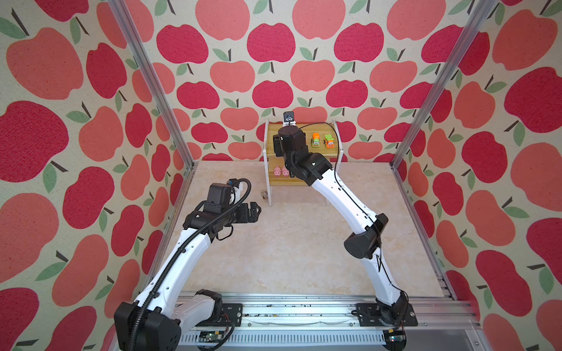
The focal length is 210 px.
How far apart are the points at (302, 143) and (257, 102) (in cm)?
52.5
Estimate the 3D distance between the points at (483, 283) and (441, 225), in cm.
25.6
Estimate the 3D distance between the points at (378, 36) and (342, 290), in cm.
97.0
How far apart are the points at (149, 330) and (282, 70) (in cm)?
93.2
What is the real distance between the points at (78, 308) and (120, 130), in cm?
54.8
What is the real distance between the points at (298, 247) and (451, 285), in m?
0.63
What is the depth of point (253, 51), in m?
0.84
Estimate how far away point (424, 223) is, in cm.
103.4
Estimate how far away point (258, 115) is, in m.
1.05
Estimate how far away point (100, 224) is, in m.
0.65
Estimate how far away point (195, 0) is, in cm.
72.2
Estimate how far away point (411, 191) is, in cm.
111.8
